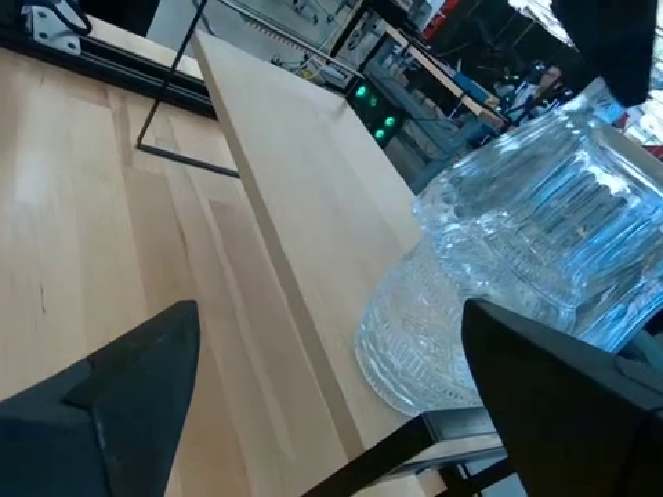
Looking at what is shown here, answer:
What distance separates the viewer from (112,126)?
0.478 m

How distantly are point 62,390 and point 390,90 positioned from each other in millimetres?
3620

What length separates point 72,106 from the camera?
45.9 centimetres

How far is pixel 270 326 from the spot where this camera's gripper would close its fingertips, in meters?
0.312

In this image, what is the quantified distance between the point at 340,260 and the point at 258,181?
2.82 inches

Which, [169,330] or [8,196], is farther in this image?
[8,196]

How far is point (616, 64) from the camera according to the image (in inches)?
9.51

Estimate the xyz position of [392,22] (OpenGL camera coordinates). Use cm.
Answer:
(47.9, 178.9, -357.9)

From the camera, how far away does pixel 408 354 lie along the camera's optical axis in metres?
0.197

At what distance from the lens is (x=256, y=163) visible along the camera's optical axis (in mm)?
294

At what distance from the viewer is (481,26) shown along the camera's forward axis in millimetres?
3487

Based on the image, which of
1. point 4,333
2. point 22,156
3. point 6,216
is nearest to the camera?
point 4,333

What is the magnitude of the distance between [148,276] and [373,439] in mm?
253

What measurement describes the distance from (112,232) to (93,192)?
2.00 inches

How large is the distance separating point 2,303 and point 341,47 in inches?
153.33

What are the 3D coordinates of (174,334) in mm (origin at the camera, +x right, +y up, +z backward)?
(-30, -17, -84)

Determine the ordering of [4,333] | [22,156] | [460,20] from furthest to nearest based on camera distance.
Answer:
1. [460,20]
2. [22,156]
3. [4,333]

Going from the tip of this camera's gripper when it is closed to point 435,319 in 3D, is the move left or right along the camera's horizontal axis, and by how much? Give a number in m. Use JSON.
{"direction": "right", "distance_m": 0.044}

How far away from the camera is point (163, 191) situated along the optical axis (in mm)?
454

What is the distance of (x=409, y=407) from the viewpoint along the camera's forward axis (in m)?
0.200

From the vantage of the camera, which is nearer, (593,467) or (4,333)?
(593,467)

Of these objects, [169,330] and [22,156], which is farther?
[22,156]

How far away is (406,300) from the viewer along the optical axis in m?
0.201

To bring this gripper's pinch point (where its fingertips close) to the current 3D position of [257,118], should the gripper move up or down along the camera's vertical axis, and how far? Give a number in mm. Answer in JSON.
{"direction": "up", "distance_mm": 122}

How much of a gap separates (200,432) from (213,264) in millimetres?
169

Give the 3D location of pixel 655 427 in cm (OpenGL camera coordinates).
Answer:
(4.1, -2.3, -6.1)

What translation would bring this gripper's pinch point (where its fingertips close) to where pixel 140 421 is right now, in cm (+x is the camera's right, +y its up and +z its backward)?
(-3.0, -1.1, 4.0)
